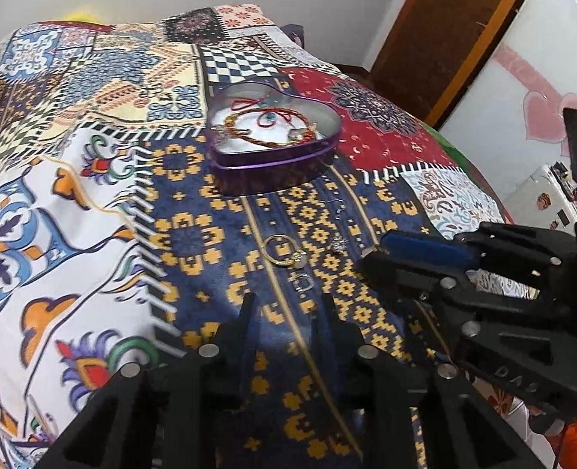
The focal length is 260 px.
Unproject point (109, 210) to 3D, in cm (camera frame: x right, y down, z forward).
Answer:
(-10.3, -1.4, 12.5)

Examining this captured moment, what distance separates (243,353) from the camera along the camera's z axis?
0.081 m

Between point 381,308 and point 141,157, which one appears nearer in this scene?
point 381,308

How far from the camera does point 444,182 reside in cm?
20.4

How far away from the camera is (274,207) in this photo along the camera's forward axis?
16.6 centimetres

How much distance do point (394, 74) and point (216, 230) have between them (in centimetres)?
204.2

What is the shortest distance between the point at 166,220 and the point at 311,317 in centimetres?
9.5

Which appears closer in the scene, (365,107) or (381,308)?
(381,308)

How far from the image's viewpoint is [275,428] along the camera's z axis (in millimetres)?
85

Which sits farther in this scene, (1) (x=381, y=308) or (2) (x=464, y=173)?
(2) (x=464, y=173)

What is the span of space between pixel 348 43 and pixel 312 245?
2076 mm

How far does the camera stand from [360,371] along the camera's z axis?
0.072 meters

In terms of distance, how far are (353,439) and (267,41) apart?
0.652 m

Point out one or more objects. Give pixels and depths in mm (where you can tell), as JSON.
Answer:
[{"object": "silver ring", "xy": [303, 282]}, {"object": "wooden door", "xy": [439, 32], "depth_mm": 1101}]

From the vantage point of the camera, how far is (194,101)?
8.47 inches

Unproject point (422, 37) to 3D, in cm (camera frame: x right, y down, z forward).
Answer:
(90.5, -134.1, 124.0)

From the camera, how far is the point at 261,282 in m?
0.136

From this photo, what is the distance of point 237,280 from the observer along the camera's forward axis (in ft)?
0.435
